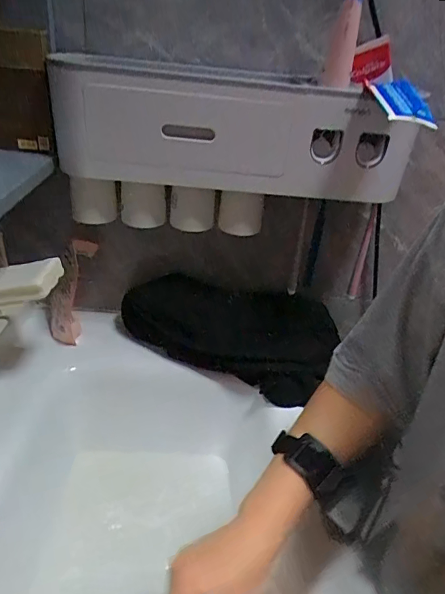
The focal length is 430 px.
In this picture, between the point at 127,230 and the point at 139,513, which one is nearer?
the point at 139,513

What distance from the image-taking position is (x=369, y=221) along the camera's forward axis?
0.647 m

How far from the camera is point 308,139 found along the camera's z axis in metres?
0.534

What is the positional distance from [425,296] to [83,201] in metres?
0.458

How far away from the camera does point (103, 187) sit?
0.593 metres

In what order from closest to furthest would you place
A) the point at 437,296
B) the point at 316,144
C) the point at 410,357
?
1. the point at 437,296
2. the point at 410,357
3. the point at 316,144

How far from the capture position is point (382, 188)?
57.8 cm

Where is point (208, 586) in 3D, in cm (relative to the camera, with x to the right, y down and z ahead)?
(-1.1, 22.6, 33.9)

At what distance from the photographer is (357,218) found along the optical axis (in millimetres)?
640

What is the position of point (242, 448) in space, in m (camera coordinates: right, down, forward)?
(0.029, 0.227, 0.652)

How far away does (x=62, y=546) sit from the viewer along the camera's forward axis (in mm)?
539

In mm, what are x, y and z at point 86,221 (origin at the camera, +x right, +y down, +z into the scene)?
(-199, -111, 636)

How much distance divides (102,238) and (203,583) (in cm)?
49.0

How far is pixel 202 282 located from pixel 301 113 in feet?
0.978

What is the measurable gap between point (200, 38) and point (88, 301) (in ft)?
1.531

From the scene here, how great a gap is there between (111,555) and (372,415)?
1.238ft

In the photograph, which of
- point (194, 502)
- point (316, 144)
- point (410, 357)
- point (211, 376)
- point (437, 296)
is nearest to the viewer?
point (437, 296)

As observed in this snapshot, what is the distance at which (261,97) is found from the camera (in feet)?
1.702

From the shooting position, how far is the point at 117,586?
0.516m

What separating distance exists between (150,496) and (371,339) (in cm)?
39.1

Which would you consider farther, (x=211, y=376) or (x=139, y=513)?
(x=211, y=376)

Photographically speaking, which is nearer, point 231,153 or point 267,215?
point 231,153

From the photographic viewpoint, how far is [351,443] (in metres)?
0.403
